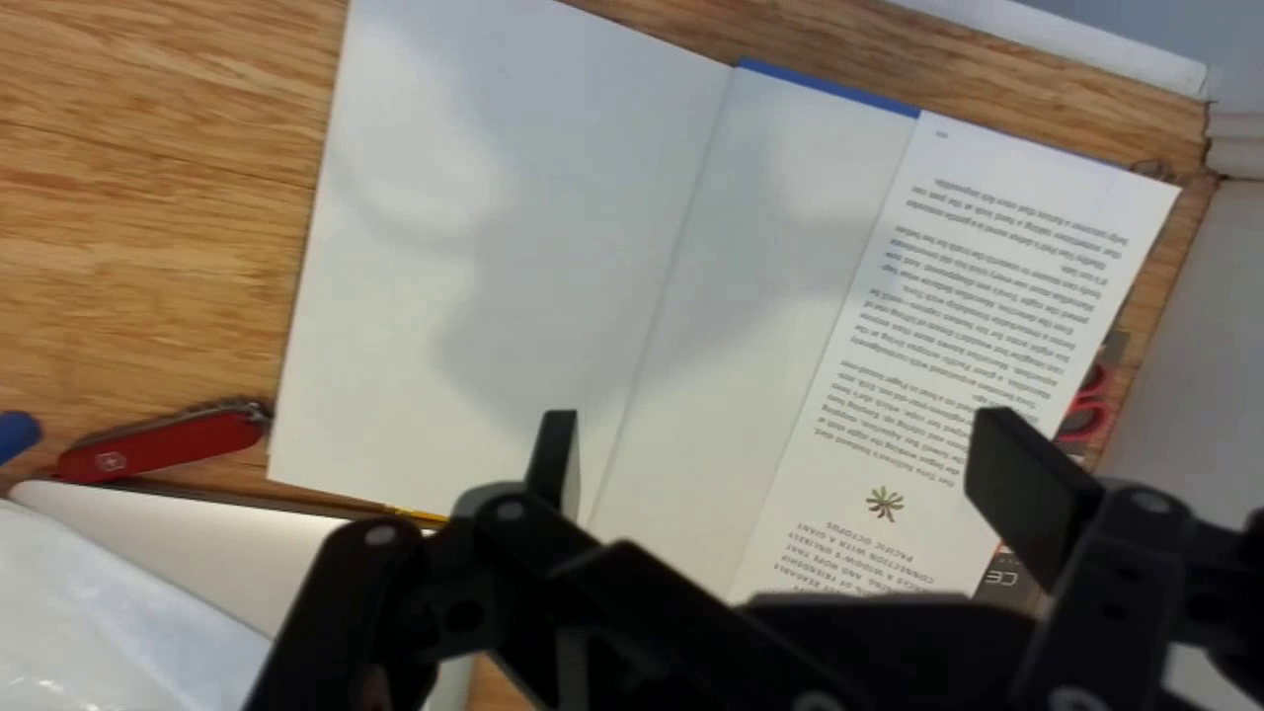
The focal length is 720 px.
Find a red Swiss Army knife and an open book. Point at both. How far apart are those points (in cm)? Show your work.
Red Swiss Army knife: pixel (163, 447), depth ≈ 33.2 cm
Open book: pixel (711, 316), depth ≈ 33.7 cm
Gap in the image plane ≈ 25.8 cm
Depth gap = 33.7 - 33.2 = 0.5 cm
Total distance = √(gap in the image plane² + depth gap²) = √(25.8² + 0.5²) = 25.8 cm
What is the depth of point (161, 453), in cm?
33.2
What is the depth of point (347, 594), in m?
0.10
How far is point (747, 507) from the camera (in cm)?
35.6
